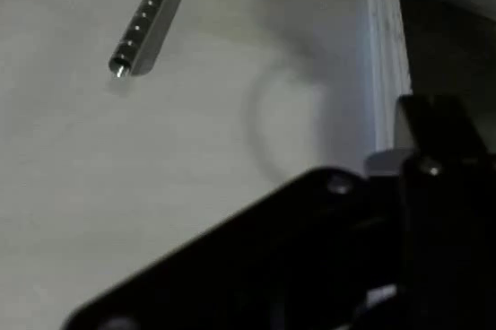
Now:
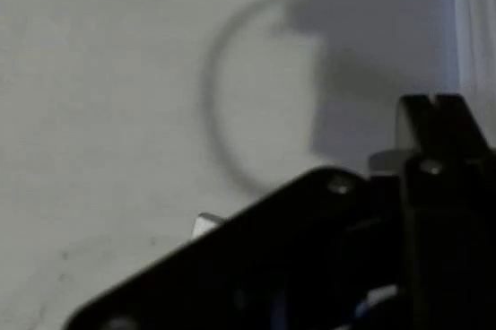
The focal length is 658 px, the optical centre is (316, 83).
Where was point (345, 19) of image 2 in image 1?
hidden
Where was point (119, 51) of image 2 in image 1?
hidden
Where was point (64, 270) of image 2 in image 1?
out of view
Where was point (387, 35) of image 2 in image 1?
hidden
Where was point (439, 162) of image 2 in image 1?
on the gripper
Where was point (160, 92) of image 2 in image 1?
out of view
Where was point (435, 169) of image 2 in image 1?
on the gripper
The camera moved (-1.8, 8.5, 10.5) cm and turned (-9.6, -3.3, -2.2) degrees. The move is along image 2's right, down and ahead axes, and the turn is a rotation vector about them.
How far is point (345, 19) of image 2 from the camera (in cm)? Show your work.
In image 1: hidden, so can't triangulate
Depth by eye: about 46.2 cm
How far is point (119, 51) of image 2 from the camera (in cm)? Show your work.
In image 1: hidden, so can't triangulate
Depth by eye: about 37.0 cm
